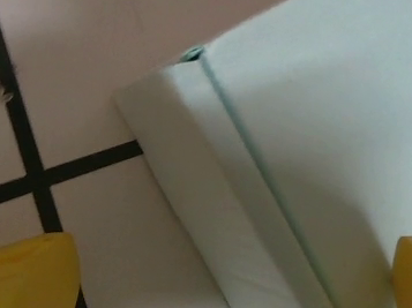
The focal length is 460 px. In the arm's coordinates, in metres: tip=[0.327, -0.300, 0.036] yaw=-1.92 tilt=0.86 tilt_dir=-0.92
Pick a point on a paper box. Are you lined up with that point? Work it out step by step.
Paper box: pixel (404, 124)
Spot straight below the gripper: (235, 257)
Gap right in the image: about 0.036 m
Gap up in the image: about 0.029 m
Image right, in the arm's axes = (cos(yaw), sin(yaw)) = (cos(-1.92), sin(-1.92)) = (-0.342, -0.940)
Image up, in the arm's axes = (-sin(yaw), cos(yaw)) = (0.940, -0.342)
Move = gap right * image right + gap up * image up = 0.036 * (-0.342, -0.940) + 0.029 * (0.940, -0.342) = (0.015, -0.044) m
Goal = tip + move = (0.327, -0.300) + (0.015, -0.044) = (0.342, -0.344) m
Distance to move = sqrt(0.015^2 + (-0.044)^2) = 0.046 m
Lined up (within 0.02 m)? 0.046 >= 0.02, so no
